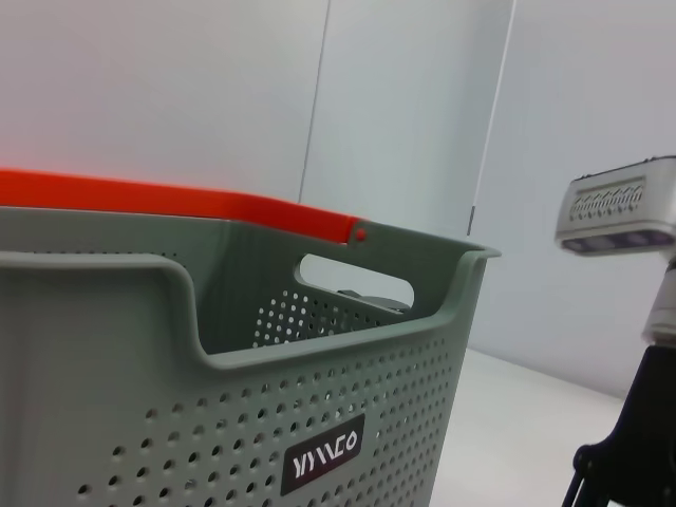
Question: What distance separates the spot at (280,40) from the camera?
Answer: I'd estimate 56.5 cm.

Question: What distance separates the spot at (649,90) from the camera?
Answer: I'd estimate 80.9 cm.

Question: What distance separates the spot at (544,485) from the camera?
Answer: I'd estimate 54.1 cm.

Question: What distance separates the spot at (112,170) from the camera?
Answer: I'd estimate 47.0 cm.

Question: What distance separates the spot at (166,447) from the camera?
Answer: I'd estimate 22.0 cm.

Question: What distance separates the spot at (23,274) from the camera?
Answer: I'd estimate 16.7 cm.

